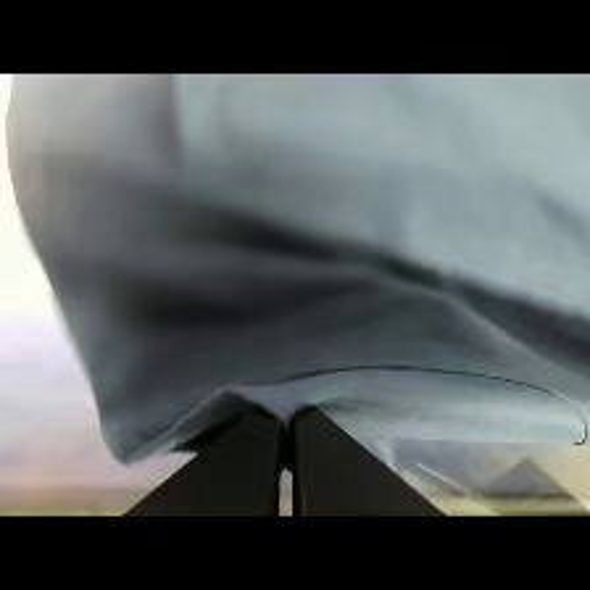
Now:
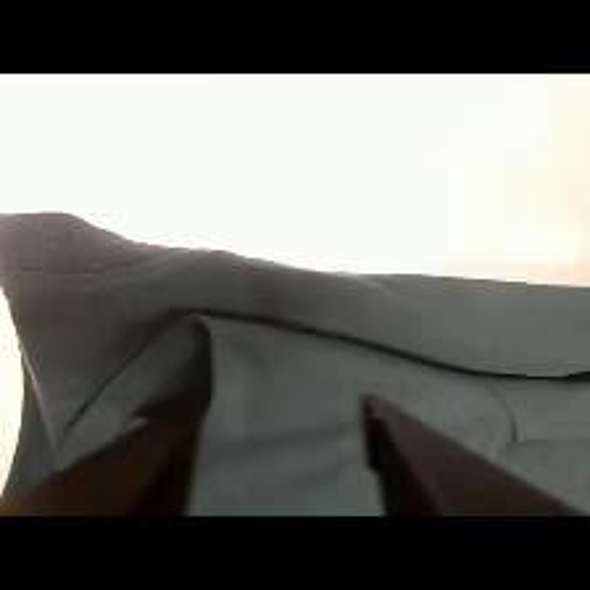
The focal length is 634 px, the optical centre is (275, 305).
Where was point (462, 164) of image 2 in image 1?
out of view
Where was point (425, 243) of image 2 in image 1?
out of view
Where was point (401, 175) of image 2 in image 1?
out of view
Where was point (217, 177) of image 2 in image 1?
out of view
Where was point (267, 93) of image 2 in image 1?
out of view
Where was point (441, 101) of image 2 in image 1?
out of view
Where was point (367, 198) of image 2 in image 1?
out of view
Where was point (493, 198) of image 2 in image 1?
out of view
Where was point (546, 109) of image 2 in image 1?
out of view
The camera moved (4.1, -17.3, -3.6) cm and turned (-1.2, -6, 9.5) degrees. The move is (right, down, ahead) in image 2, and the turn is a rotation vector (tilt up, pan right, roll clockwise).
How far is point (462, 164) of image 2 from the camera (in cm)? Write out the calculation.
Match in image 1: out of view, so can't triangulate
Estimated depth: about 26.5 cm
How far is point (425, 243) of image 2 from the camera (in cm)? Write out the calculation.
Match in image 1: out of view, so can't triangulate
Estimated depth: about 27.7 cm
